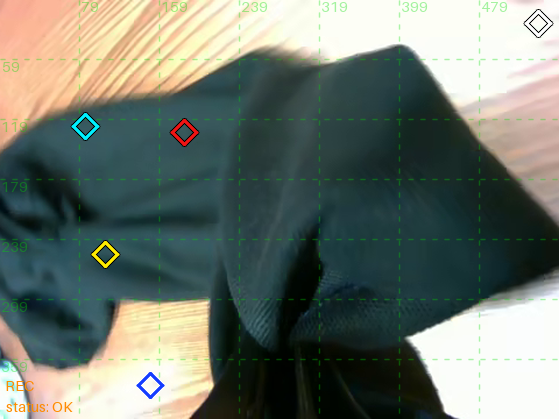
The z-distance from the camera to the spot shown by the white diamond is seven inches.
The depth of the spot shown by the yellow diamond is twelve inches.
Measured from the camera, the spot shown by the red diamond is ten inches away.
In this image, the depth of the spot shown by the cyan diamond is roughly twelve inches.
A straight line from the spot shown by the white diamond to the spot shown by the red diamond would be eight inches long.
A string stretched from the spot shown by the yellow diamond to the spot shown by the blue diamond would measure six inches.
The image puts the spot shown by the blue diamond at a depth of fifteen inches.
